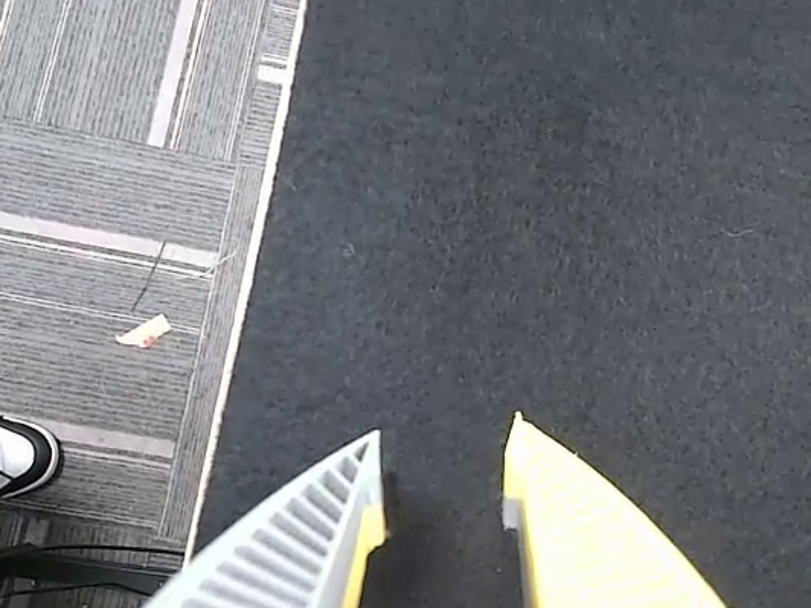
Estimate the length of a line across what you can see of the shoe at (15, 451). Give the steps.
True span ≈ 9.2 cm
Edges: (15, 418), (15, 497)
Apparent span = 497 - 418 = 79 px
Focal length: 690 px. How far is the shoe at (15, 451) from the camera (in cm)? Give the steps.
Distance = focal length × true span / apparent span = 690 × 9.2 / 79 = 80.4 cm
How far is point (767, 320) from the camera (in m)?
0.17
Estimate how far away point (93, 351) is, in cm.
88.3
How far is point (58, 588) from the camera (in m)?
0.84
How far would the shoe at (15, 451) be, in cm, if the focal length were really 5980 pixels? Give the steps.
Distance = focal length × true span / apparent span = 5980 × 9.2 / 79 = 696.4 cm
